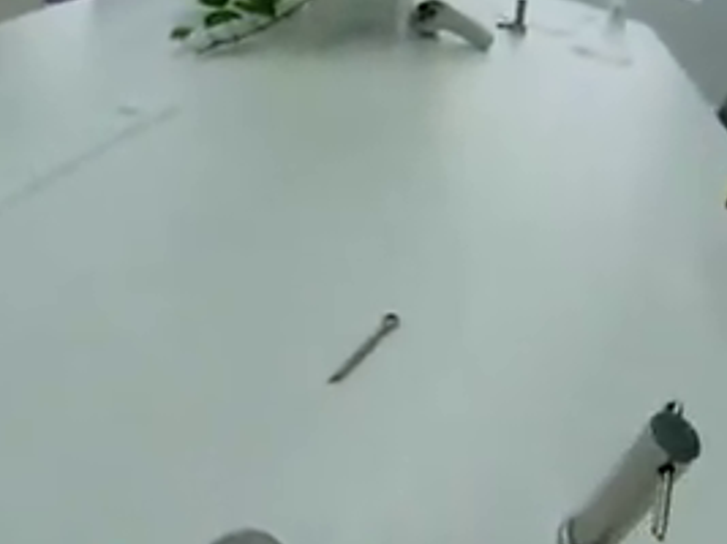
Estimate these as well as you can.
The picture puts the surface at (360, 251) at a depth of thirty-two centimetres.
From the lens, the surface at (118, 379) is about twenty-two centimetres away.
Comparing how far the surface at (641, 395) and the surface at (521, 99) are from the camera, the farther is the surface at (521, 99).
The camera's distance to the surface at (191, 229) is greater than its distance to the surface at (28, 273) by five centimetres.
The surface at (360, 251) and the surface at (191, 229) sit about ten centimetres from each other.
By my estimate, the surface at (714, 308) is thirty-three centimetres from the camera.
